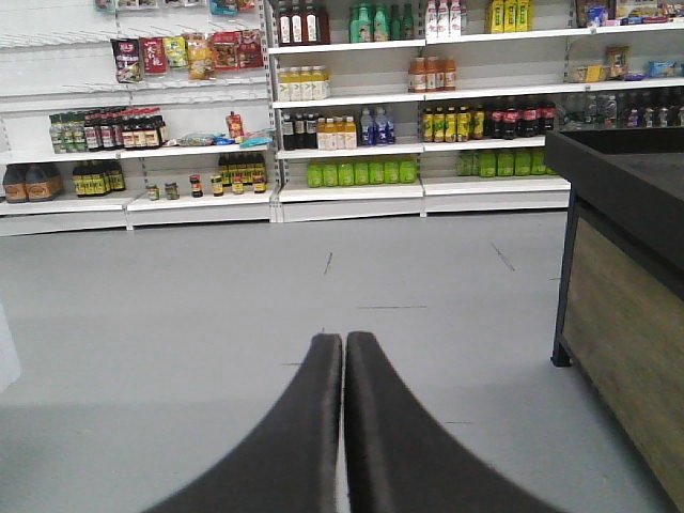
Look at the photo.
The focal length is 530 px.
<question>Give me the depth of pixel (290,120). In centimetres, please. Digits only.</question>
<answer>320.1</answer>
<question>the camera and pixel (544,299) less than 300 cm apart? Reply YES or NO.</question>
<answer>YES.</answer>
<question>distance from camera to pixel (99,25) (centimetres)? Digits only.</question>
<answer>325.2</answer>
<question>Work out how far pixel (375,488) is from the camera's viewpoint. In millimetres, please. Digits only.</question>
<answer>65</answer>
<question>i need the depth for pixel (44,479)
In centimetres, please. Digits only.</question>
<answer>137.3</answer>
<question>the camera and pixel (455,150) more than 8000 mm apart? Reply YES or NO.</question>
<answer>NO.</answer>
